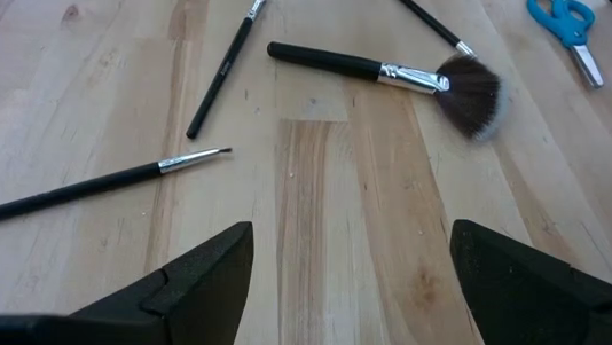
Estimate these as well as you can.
<question>Depth of the spot at pixel (x=562, y=128) from the viewer? Answer in mm.</question>
<answer>230</answer>
<question>Verify: the spot at pixel (x=336, y=205) has smaller depth from the camera than the spot at pixel (x=581, y=94).</question>
<answer>yes</answer>
<question>distance camera the spot at pixel (x=605, y=203)
Answer in mm.</question>
<answer>202</answer>
<question>Please determine how far apart the spot at pixel (x=330, y=241) and the spot at pixel (x=605, y=203) are. Answer in mm.</question>
<answer>161</answer>
<question>How far back from the lens is the spot at pixel (x=134, y=214)? Answer in mm.</question>
<answer>168</answer>
<question>Does the spot at pixel (x=330, y=241) appear closer to the camera than the spot at pixel (x=549, y=258) in this picture?</question>
<answer>no</answer>
<question>I want to know how far the spot at pixel (x=581, y=94) is from the spot at pixel (x=562, y=128). Answer in mm.</question>
<answer>46</answer>
